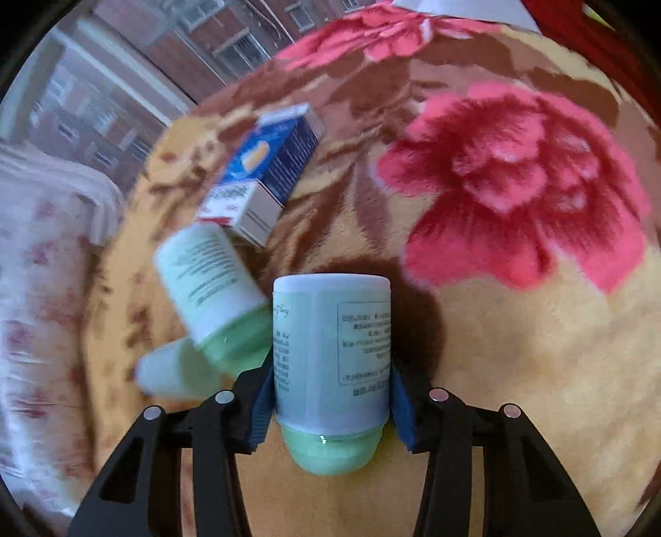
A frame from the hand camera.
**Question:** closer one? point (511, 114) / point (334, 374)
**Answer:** Point (334, 374)

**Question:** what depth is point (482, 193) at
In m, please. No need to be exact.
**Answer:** About 0.11 m

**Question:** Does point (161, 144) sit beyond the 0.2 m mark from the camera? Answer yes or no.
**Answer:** Yes

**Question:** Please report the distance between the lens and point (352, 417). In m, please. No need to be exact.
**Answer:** About 0.08 m

